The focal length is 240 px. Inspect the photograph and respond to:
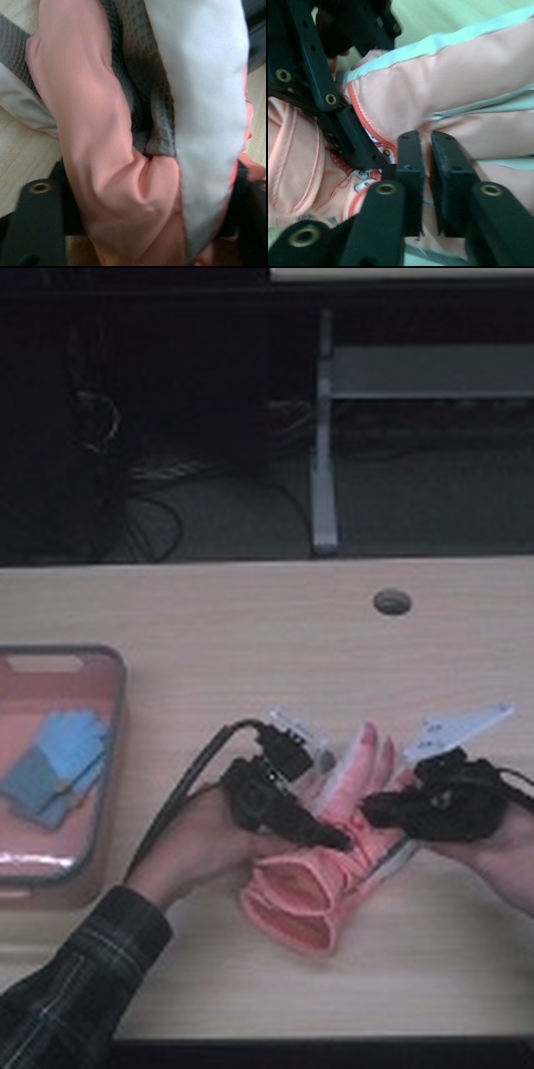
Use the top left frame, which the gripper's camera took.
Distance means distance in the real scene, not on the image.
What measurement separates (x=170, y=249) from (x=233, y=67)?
53 millimetres

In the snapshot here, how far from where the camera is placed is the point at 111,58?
0.231ft

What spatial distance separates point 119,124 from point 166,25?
28mm

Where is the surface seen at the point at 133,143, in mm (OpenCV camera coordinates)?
(0, 3, 73)

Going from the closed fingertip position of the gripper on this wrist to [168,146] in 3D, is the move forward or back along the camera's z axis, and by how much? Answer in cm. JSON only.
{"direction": "back", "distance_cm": 4.5}

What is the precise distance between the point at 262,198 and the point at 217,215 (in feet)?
0.043

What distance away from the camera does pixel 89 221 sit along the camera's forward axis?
0.236ft

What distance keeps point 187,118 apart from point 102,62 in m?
0.028

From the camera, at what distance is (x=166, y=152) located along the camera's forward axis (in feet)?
0.221

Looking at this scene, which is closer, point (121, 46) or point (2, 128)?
point (121, 46)

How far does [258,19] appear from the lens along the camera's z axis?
0.073 m

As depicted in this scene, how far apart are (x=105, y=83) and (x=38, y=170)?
5.5 centimetres

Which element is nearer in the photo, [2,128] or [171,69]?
[171,69]

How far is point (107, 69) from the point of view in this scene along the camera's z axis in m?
0.068

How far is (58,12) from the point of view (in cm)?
6.8

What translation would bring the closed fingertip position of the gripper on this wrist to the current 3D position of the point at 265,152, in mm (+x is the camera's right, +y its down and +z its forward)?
(87, 7, 57)

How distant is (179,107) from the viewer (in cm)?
6.5

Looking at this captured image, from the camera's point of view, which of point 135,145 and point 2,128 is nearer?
point 135,145

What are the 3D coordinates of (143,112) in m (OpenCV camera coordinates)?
(0.003, -0.007, 0.077)

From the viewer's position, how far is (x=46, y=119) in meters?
0.084

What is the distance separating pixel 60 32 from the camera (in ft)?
0.222

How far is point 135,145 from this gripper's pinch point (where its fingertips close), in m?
0.039

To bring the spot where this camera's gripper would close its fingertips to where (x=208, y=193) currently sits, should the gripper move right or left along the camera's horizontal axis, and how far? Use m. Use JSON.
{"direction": "right", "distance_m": 0.018}

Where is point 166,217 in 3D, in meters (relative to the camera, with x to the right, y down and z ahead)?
(0.009, 0.024, 0.068)

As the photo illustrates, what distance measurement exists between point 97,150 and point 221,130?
0.034m
